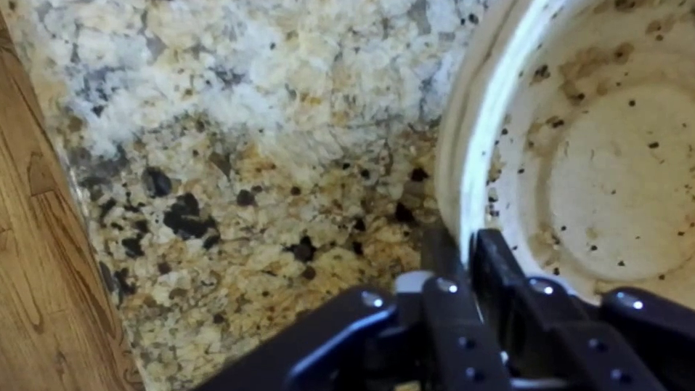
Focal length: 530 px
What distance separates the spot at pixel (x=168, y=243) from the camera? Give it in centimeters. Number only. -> 22.8
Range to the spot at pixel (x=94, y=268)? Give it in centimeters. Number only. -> 115.3
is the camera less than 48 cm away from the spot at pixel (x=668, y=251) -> Yes
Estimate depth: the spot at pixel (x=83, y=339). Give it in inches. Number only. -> 45.9
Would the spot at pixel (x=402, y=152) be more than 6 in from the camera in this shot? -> Yes
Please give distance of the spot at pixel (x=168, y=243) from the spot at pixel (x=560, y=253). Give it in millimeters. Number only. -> 167
